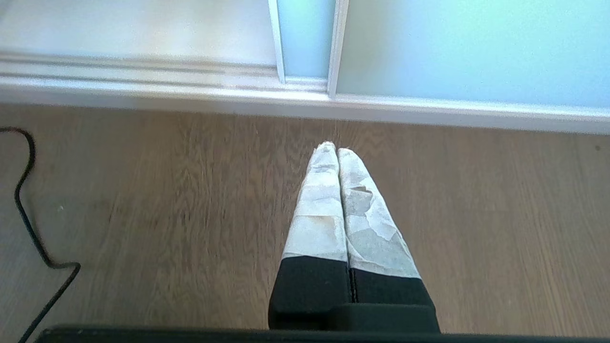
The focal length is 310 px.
Between the wood floor at x=191, y=200 and pixel x=465, y=17, the nearer to the camera turns out to be pixel x=465, y=17.
The depth of pixel x=307, y=133 is 29.9 inches.
Seen from the camera, pixel x=108, y=302 lies at a depth of 24.6 inches.
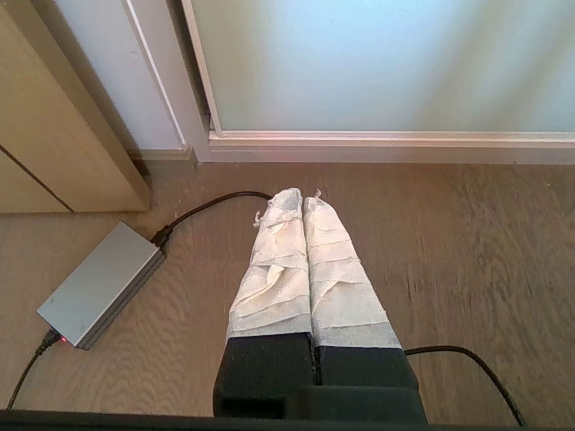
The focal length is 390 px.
Between pixel x=535, y=216 and pixel x=5, y=163, the nearer to the camera turns out to be pixel x=5, y=163.
The depth of the flat grey metal power brick at x=102, y=285 is 25.7 inches.
Seen from the camera, pixel x=190, y=303 lies at a depth of 27.5 inches.
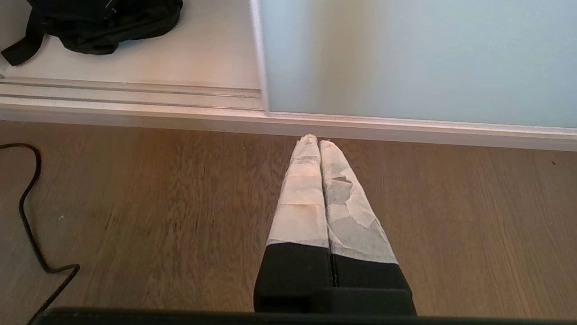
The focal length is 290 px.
Between pixel x=311, y=22 and pixel x=488, y=214, the nearer to the camera turns out to be pixel x=311, y=22.
The depth of pixel x=73, y=67 is 32.0 inches.
Seen from the camera, the wooden floor at x=157, y=203 lies at a depth of 28.4 inches.
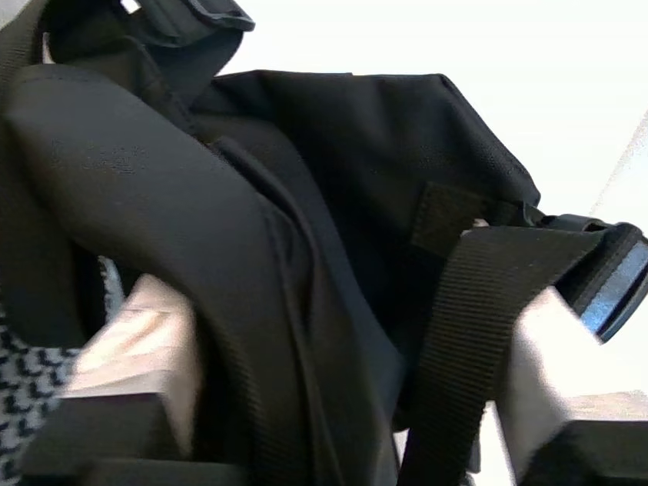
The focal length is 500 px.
Between pixel x=635, y=15 and pixel x=573, y=171, the nearer to the camera turns out to be pixel x=635, y=15.
The depth of pixel x=550, y=195 is 25.2 inches.
Seen from the camera, pixel x=557, y=44 lies at a depth of 21.2 inches.
